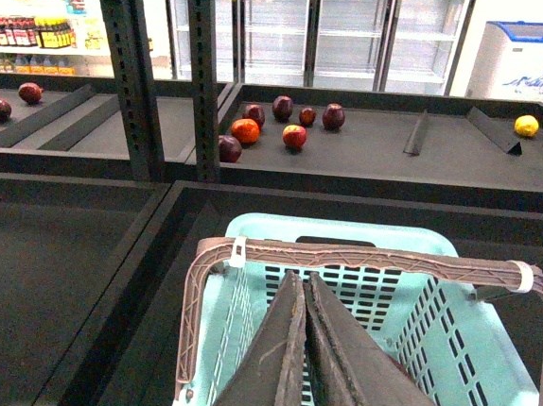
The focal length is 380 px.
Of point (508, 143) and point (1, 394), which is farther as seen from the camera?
point (508, 143)

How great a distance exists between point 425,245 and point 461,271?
8.43 inches

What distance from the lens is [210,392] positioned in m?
0.327

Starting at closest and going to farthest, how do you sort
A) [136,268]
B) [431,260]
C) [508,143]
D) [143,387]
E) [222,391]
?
[222,391] < [431,260] < [143,387] < [136,268] < [508,143]

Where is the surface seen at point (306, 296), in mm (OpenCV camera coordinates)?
(8, 21, 86)

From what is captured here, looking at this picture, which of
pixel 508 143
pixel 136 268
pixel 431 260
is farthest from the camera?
pixel 508 143

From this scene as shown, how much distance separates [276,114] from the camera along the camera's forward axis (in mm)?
1399

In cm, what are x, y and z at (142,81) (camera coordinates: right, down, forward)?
(-26.1, -24.6, 75.7)

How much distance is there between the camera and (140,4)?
695mm

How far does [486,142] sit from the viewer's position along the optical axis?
127.7cm

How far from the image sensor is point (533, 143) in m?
1.276

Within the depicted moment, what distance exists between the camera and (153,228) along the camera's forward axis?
68.2 cm

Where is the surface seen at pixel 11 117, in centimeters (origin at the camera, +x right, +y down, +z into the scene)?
(-93.1, -30.7, 132.7)

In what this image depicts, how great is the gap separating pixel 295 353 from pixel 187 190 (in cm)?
76.9

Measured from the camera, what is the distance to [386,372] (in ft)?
0.207

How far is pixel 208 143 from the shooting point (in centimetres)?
78.7

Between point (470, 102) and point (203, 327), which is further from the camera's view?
point (470, 102)

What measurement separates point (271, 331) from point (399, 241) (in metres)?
0.447

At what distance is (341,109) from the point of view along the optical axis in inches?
51.33

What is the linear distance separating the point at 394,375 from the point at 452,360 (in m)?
0.404

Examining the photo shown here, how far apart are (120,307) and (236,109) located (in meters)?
1.027

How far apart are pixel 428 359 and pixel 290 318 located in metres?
0.447

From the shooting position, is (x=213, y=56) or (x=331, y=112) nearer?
(x=213, y=56)
